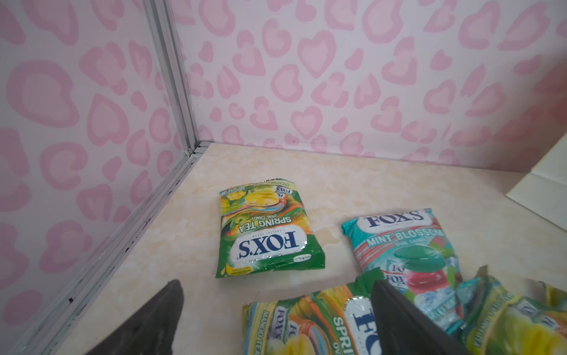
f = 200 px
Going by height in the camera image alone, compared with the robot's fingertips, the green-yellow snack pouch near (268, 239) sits higher.
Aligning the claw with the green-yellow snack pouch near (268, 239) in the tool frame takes 0.7cm to the left and 9.5cm down.
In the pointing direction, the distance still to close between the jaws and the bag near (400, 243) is 12.5cm.
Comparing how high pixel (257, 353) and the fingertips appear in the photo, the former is lower.
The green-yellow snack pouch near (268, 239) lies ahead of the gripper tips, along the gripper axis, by 13.5cm.
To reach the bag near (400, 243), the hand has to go right.
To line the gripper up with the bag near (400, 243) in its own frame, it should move 15.9cm to the right and 9.3cm down.
